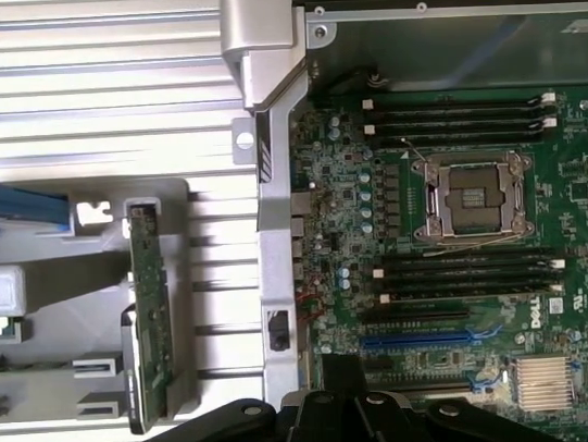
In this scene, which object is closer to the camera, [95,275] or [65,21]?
[95,275]

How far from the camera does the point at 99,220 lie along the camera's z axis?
259 millimetres

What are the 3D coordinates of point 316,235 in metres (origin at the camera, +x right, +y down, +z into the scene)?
(0.019, 0.012, 0.349)

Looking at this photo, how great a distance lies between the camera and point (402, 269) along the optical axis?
35.0cm

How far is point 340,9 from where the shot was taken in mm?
210

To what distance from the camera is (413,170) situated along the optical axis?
1.163ft

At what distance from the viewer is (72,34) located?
38.9cm

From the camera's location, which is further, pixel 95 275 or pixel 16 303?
pixel 95 275

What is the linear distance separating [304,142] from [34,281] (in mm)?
217

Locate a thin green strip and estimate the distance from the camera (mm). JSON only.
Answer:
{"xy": [151, 318], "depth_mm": 320}

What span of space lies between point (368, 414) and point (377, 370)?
0.26 meters

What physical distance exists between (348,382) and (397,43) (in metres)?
0.20

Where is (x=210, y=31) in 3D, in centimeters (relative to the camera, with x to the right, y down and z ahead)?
(-7.3, -16.7, 38.4)

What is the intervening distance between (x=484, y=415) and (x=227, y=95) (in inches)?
13.35

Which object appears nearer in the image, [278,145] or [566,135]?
[278,145]

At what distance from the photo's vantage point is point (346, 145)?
0.36 m

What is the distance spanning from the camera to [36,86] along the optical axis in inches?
15.34

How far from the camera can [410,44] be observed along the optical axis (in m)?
0.25
